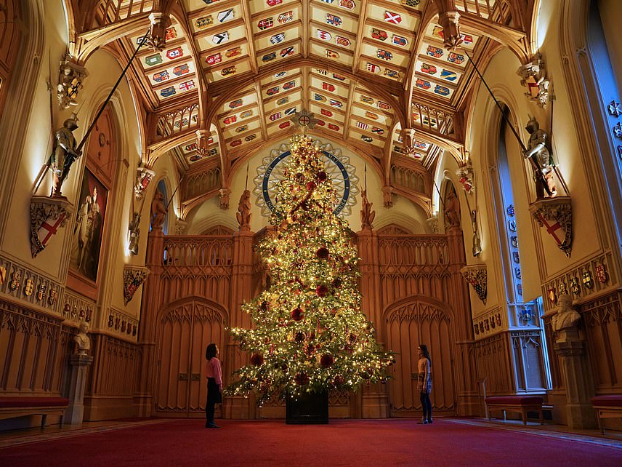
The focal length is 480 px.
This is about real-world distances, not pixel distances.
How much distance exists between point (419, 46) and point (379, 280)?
6.78 meters

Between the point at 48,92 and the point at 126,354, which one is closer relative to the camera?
the point at 48,92

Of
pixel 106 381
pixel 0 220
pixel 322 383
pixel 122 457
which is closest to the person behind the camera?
pixel 122 457

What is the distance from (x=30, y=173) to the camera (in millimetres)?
8234

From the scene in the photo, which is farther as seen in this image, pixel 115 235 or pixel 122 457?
pixel 115 235

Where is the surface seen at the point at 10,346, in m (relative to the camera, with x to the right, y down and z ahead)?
(-4.93, 1.85, 7.86)

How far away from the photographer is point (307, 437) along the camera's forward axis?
6067 millimetres

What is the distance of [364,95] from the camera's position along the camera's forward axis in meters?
16.6

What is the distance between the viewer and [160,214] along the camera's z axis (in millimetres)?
15382

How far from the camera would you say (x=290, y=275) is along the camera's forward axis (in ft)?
32.3

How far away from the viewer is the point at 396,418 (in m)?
13.2

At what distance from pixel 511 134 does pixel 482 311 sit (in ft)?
15.5

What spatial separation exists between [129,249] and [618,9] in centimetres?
1210

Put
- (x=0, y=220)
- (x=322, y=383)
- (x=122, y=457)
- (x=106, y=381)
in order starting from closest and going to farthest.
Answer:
(x=122, y=457)
(x=0, y=220)
(x=322, y=383)
(x=106, y=381)

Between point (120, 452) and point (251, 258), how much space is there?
421 inches

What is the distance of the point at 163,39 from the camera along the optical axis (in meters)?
9.90

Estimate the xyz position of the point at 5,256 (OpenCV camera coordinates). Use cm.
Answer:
(-480, 36, 753)

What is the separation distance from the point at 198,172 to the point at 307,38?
6858 mm

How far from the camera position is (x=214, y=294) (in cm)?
1481

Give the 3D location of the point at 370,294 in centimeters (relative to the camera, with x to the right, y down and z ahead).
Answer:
(182, 184, 1457)

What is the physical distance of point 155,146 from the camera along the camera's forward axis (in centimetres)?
1413

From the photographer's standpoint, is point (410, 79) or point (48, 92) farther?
point (410, 79)

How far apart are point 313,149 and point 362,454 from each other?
791 cm
